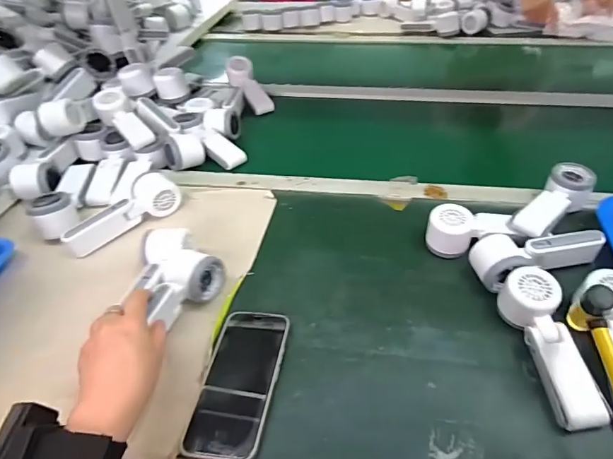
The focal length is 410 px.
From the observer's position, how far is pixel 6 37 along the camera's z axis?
2.920ft

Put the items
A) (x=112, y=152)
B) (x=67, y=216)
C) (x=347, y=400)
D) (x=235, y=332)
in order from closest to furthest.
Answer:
(x=347, y=400), (x=235, y=332), (x=67, y=216), (x=112, y=152)

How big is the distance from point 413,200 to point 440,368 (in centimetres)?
28.0

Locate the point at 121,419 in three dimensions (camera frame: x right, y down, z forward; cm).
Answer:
(-15.0, 15.6, 35.2)

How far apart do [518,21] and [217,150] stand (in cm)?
99.2

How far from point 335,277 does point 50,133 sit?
1.886 ft

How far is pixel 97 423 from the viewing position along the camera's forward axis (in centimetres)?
34.2

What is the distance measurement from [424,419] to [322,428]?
0.104m

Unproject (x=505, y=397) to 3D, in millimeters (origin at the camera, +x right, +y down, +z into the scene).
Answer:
(207, 174, 410)

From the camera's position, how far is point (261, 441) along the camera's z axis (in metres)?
0.414

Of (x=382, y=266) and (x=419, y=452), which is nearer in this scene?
(x=419, y=452)

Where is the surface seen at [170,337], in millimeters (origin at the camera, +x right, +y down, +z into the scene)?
(-158, 127, 502)

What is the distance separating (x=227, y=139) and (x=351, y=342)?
0.479m

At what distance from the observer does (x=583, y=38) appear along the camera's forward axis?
3.529 feet

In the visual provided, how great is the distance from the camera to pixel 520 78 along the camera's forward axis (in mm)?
1215

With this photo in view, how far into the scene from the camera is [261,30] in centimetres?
133.6

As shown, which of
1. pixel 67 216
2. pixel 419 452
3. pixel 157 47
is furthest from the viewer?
pixel 157 47

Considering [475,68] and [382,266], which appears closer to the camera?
[382,266]

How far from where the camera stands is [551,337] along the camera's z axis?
417 millimetres

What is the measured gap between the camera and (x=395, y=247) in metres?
0.570

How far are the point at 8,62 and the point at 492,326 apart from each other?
2.984 ft

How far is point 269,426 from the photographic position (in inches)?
16.73

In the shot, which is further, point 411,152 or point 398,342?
point 411,152
